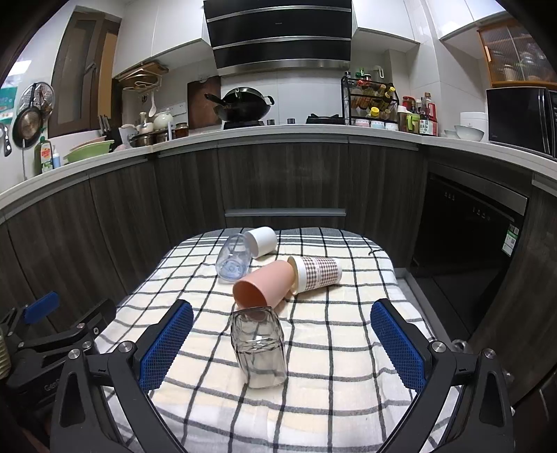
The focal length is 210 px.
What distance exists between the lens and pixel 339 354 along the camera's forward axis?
0.266 meters

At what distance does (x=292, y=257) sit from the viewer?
389 mm

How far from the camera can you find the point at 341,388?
215mm

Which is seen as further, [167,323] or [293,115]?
[293,115]

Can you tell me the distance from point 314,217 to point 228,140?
0.537 m

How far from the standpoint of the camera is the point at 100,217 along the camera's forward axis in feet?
2.011

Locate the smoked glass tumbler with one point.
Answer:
(258, 347)

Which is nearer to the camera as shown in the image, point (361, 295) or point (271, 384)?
point (271, 384)

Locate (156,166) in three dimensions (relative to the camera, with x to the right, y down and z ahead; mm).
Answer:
(-664, -381, 941)

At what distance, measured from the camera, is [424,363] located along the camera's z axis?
0.055 metres

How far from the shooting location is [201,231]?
109.1cm

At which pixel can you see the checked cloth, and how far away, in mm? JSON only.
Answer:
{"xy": [348, 383], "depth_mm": 220}

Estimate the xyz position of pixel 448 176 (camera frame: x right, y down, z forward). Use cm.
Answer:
(66.9, -25.3, 64.6)

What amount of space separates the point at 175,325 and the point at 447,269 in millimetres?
958

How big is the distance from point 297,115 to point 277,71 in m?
0.364

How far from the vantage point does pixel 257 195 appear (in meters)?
0.986

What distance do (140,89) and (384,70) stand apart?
1.740 m

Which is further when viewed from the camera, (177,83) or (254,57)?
(177,83)

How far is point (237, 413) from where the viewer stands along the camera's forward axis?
187mm
